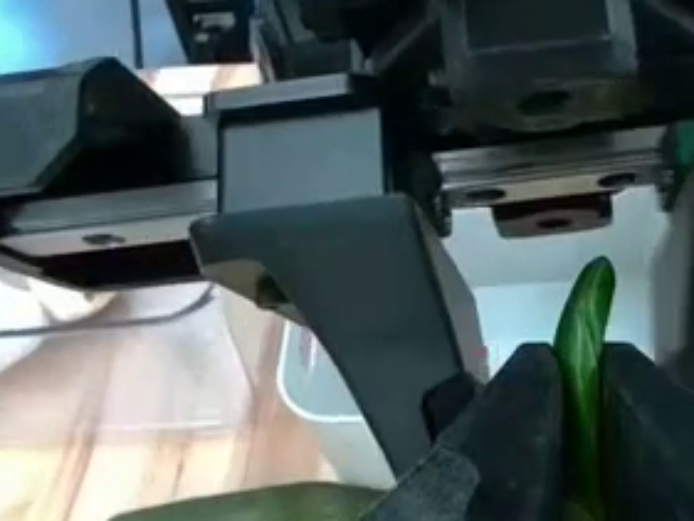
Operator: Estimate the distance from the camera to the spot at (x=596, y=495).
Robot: approximately 0.092 m
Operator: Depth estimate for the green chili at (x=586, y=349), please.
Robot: approximately 0.097 m
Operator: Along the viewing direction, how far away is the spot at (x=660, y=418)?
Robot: approximately 0.076 m
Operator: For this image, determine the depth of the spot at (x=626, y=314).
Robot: approximately 0.389 m
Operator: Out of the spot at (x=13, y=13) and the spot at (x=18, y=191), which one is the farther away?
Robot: the spot at (x=13, y=13)
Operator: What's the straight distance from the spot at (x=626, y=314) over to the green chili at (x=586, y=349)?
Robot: approximately 0.313 m
